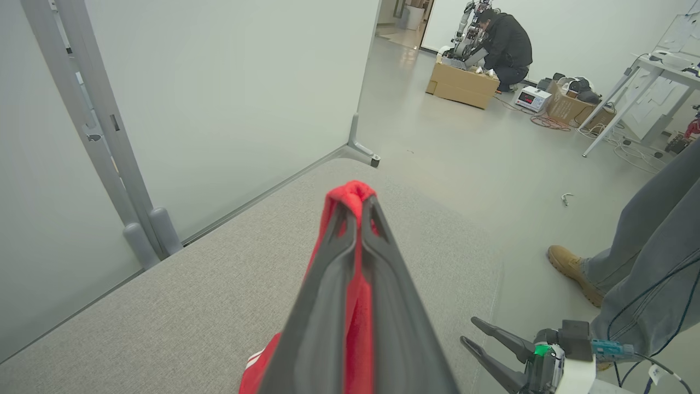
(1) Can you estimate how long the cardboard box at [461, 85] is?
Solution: 0.60 meters
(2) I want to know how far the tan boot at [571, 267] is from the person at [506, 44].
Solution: 2.85 meters
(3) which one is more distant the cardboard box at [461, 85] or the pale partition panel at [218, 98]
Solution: the cardboard box
